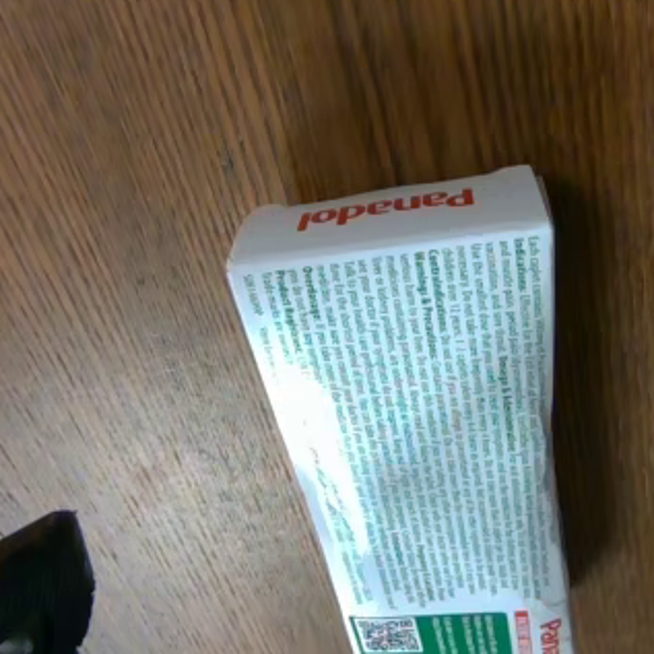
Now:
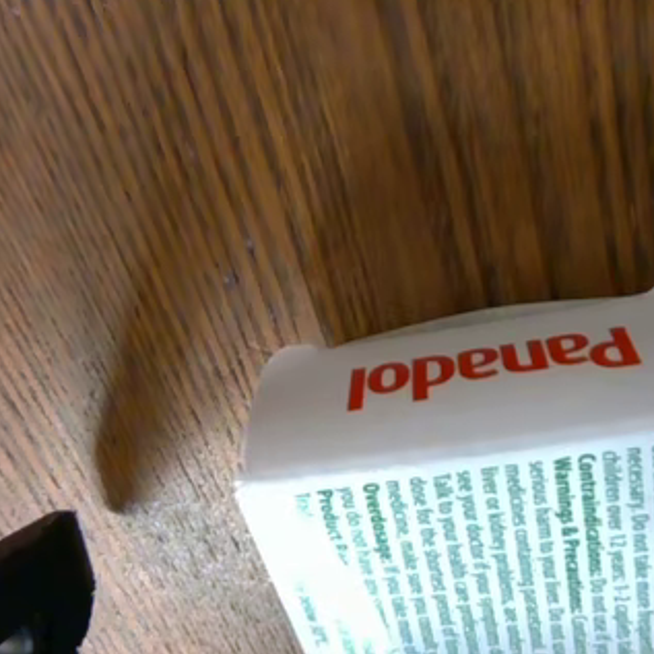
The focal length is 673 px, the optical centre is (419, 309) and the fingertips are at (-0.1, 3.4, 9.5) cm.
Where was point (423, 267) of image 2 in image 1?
[354, 158]
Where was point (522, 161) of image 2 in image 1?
[417, 88]
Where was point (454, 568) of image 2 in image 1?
[358, 326]
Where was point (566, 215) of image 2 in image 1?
[446, 125]
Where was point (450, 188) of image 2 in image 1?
[370, 104]
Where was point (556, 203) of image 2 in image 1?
[439, 116]
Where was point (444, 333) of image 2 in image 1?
[363, 196]
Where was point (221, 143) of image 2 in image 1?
[223, 68]
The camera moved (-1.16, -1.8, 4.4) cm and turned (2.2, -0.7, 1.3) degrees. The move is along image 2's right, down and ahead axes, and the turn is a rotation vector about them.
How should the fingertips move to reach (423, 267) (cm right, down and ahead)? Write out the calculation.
In image 1: (354, 158)
Lens distortion: small
Corrected for the turn = (354, 158) rotated by (-2.2, 0.7, -1.3) degrees = (360, 186)
Disparity in y = 186 − 267 = -81 px
Pixels from centre = 186 − 309 = -123 px
Depth = (focal length × move down − pixels from centre × move ahead) / disparity = (673 × (-1.8) − (-123) × 4.4) / (-81) = (-1211.4 − (-541.2)) / (-81) = -670.2 / (-81) = 8.3 cm
Right of the camera = (x − centre x) × depth / focal length = (423 − 419) × 8.3 / 673 = 0.0 cm
Down from the camera = (y − centre y) × depth / focal length = (267 − 309) × 8.3 / 673 = -0.5 cm
From the fingertips = (right, down, depth) − fingertips = (0.0, -0.5, 8.3) − (-0.1, 3.4, 9.5) = (0.1, -3.9, -1.2) cm
Is that point where the fingertips would close? no
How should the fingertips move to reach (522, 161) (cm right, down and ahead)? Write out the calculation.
In image 1: (417, 88)
Lens distortion: small
Corrected for the turn = (417, 88) rotated by (-2.2, 0.7, -1.3) degrees = (421, 116)
Disparity in x = 421 − 522 = -101 px
Pixels from centre = 421 − 419 = 2 px
Depth = (focal length × move right − pixels from centre × move ahead) / disparity = (673 × (-1.16) − 2 × 4.4) / (-101) = (-780.68 − 8.8) / (-101) = -789.48 / (-101) = 7.8 cm
Right of the camera = (x − centre x) × depth / focal length = (522 − 419) × 7.8 / 673 = 1.2 cm
Down from the camera = (y − centre y) × depth / focal length = (161 − 309) × 7.8 / 673 = -1.7 cm
From the fingertips = (right, down, depth) − fingertips = (1.2, -1.7, 7.8) − (-0.1, 3.4, 9.5) = (1.3, -5.1, -1.7) cm
Is that point where the fingertips would close? no
